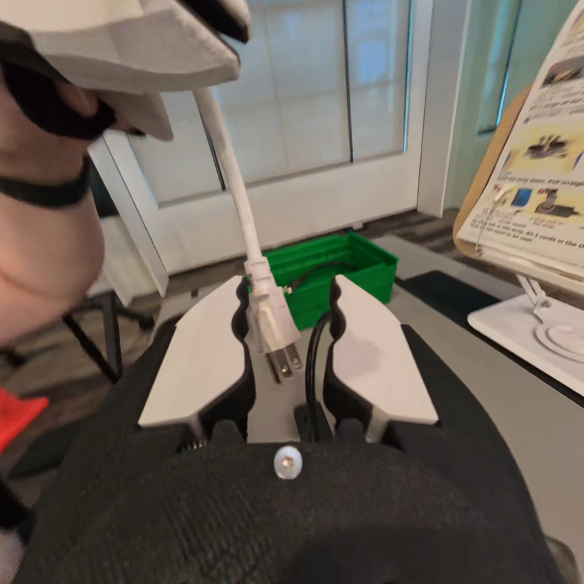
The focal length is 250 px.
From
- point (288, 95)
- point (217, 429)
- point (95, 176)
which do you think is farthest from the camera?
point (288, 95)

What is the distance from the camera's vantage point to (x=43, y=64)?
0.07 metres

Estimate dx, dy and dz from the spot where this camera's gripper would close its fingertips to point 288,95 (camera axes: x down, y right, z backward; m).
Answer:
(-2.005, -0.035, -2.356)

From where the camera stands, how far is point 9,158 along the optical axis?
0.482 feet

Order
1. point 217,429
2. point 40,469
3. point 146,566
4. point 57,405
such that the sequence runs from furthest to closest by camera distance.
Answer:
point 57,405 → point 40,469 → point 217,429 → point 146,566

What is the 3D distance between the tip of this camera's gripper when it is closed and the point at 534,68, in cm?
510.2

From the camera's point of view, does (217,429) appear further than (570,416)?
No

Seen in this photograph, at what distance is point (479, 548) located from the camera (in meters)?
0.04

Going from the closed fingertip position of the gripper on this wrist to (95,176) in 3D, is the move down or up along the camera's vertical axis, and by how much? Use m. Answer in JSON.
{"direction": "up", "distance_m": 0.575}

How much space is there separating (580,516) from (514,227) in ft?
1.00

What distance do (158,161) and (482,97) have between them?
3.48 metres

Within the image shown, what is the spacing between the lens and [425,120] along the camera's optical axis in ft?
9.39

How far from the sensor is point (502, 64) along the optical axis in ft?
9.71

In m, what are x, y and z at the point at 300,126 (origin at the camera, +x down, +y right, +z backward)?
(-1.791, 0.097, -2.654)

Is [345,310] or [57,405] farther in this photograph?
[57,405]

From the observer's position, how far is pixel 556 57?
0.29 metres

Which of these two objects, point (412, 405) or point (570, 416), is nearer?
point (412, 405)

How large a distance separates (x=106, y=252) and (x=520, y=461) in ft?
9.78

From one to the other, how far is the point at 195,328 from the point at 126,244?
112.00 inches

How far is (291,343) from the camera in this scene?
132 mm

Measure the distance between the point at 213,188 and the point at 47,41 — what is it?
2.93 meters

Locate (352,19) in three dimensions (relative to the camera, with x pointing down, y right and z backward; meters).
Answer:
(-2.642, 0.583, -2.379)

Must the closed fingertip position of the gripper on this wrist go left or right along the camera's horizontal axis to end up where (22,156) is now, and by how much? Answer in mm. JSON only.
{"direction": "left", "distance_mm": 160}

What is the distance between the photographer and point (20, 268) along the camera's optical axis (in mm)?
232

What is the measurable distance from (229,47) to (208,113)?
3.5 centimetres

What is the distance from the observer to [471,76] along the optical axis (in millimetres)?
2594

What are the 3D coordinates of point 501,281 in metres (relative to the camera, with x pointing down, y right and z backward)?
(-0.021, 0.438, -0.513)
